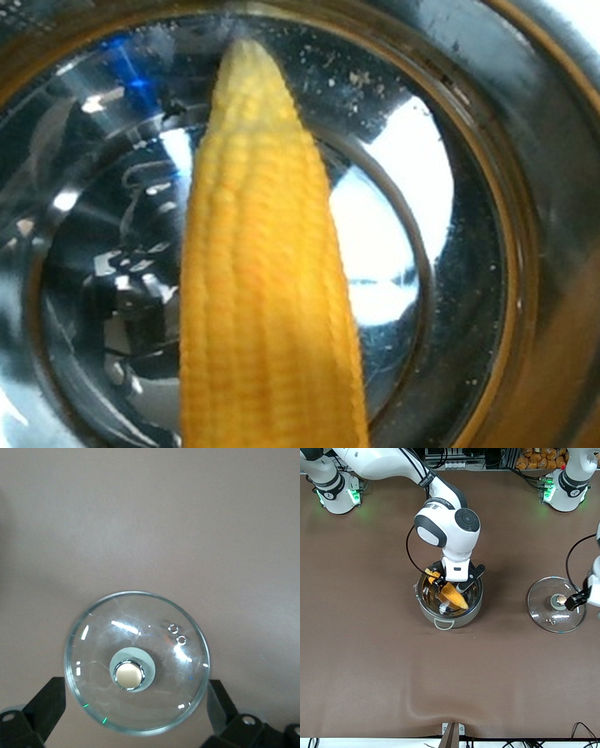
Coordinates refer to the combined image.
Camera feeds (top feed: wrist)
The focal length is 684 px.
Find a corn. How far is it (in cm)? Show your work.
Position in the image: (273, 386)
Endpoints: (180, 356), (359, 350)
Span in the image = √((359 - 180)² + (356 - 350)²) = 179 px
Actual span ≈ 4.1 cm
Distance from the camera = focal length × actual span / span in the image = 684 × 4.1 / 179 = 15.7 cm
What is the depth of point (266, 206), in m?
0.158
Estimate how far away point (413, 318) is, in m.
0.231
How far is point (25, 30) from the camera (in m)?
0.159
